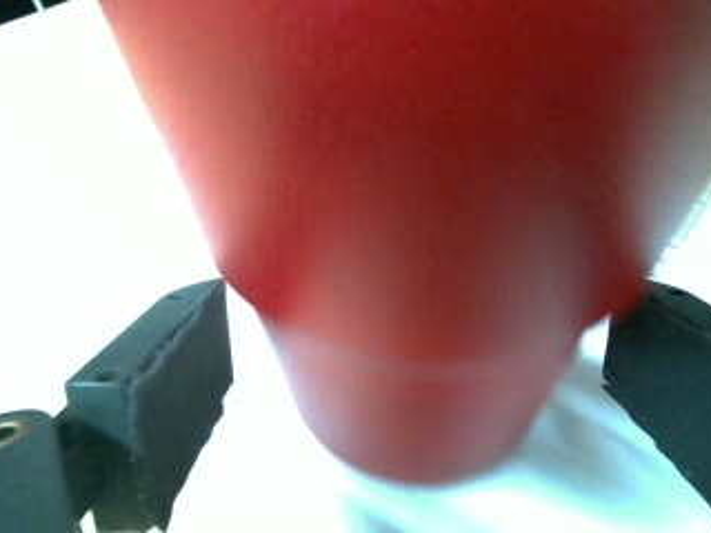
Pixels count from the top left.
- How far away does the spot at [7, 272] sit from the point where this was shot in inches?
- 8.0 inches
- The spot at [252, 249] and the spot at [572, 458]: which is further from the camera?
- the spot at [572, 458]
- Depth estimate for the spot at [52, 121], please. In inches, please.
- 11.0 inches
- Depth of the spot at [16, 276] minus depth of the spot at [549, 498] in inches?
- 2.7 inches
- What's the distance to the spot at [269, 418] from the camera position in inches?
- 6.0 inches
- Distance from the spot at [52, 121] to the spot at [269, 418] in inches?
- 9.1 inches
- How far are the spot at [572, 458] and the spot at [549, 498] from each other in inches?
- 0.6 inches
